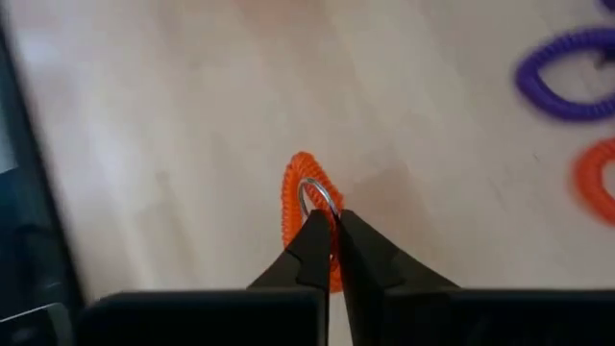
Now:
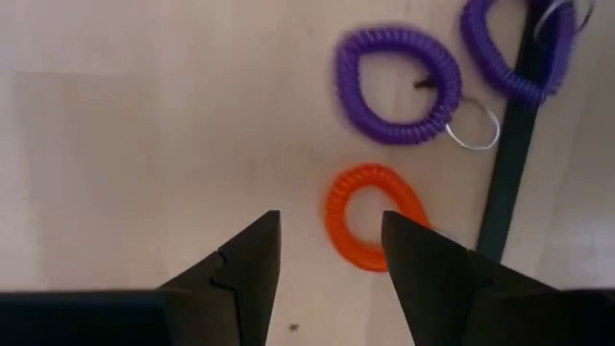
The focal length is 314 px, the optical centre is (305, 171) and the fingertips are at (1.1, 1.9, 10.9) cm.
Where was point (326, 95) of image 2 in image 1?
[523, 111]
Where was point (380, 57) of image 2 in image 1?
[554, 64]
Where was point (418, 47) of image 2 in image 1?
[587, 41]
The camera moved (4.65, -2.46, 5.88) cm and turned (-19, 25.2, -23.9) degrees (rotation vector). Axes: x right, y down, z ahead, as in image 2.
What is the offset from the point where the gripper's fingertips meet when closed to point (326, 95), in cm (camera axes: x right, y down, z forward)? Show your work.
In image 1: (523, 111)
Lens distortion: small
Without the rotation = (523, 111) rotated by (19, -25.2, 23.9) degrees = (393, 77)
Disparity in x = 393 − 326 = 67 px
Pixels from centre = 393 − 305 = 88 px
Depth = (focal length × move right − pixels from centre × move ahead) ÷ disparity = (314 × 4.65 − 88 × 5.88) ÷ 67 = (1460.1 − 517.44) ÷ 67 = 942.66 ÷ 67 = 14.1 cm
Right of the camera = (x − centre x) × depth ÷ focal length = (326 − 305) × 14.1 ÷ 314 = 0.9 cm
Down from the camera = (y − centre y) × depth ÷ focal length = (95 − 171) × 14.1 ÷ 314 = -3.4 cm
Offset = (right, down, depth) − fingertips = (0.9, -3.4, 14.1) − (1.1, 1.9, 10.9) = (-0.2, -5.3, 3.2) cm
Would closing now pinch that exact spot? no
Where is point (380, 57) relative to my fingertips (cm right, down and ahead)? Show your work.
In image 1: (554, 64)
Lens distortion: small
Without the rotation = (554, 64) rotated by (19, -25.2, 23.9) degrees = (433, 52)
Disparity in x = 433 − 380 = 53 px
Pixels from centre = 433 − 305 = 128 px
Depth = (focal length × move right − pixels from centre × move ahead) ÷ disparity = (314 × 4.65 − 128 × 5.88) ÷ 53 = (1460.1 − 752.64) ÷ 53 = 707.46 ÷ 53 = 13.3 cm
Right of the camera = (x − centre x) × depth ÷ focal length = (380 − 305) × 13.3 ÷ 314 = 3.2 cm
Down from the camera = (y − centre y) × depth ÷ focal length = (57 − 171) × 13.3 ÷ 314 = -4.8 cm
Offset = (right, down, depth) − fingertips = (3.2, -4.8, 13.3) − (1.1, 1.9, 10.9) = (2.1, -6.7, 2.4) cm
Would closing now pinch that exact spot? no
